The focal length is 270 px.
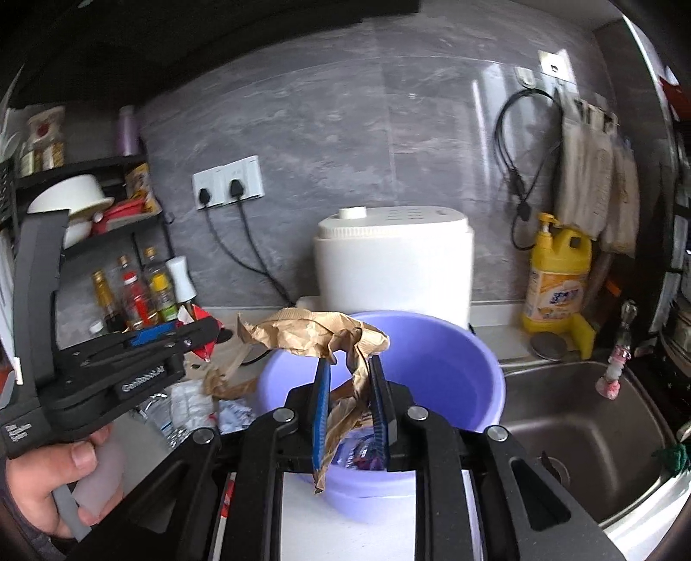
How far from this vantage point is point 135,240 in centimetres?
57.8

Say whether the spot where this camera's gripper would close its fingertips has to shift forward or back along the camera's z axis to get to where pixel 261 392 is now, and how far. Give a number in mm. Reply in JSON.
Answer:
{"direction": "forward", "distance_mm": 61}

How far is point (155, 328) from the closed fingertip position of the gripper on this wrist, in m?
0.154

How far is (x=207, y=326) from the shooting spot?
17.5 cm

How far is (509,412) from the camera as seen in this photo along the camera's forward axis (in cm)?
40.3

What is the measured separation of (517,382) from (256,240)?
0.589 m

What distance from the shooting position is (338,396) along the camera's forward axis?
0.119 metres

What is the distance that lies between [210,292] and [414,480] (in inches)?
25.41

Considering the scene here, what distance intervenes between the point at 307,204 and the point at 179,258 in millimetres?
333

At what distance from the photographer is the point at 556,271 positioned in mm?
377

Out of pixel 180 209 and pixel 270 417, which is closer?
pixel 270 417

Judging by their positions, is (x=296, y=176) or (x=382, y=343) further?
(x=296, y=176)

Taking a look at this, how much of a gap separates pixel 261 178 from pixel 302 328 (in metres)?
0.462

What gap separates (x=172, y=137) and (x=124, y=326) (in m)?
0.468

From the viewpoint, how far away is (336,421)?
11.1 centimetres

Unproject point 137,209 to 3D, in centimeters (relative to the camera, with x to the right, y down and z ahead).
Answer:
(-47.9, -20.0, 44.6)

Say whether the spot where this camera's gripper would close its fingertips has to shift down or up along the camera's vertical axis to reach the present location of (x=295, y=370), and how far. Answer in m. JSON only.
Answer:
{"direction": "down", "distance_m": 0.035}

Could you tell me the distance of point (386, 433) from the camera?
0.073 meters

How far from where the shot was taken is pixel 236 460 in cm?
6.5

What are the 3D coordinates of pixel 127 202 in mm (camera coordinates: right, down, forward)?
(-482, -207, 412)

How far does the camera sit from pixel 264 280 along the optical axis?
0.579 m

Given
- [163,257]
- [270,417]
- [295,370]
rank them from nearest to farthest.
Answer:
1. [270,417]
2. [295,370]
3. [163,257]

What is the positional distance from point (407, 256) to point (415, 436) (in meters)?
0.219

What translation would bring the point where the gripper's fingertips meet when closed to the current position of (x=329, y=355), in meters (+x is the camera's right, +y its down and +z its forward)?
(-0.009, -0.008, -0.004)

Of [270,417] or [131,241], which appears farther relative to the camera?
[131,241]

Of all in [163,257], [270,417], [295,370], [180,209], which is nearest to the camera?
[270,417]

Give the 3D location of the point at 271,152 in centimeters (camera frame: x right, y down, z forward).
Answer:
(-14.6, -28.3, 45.7)
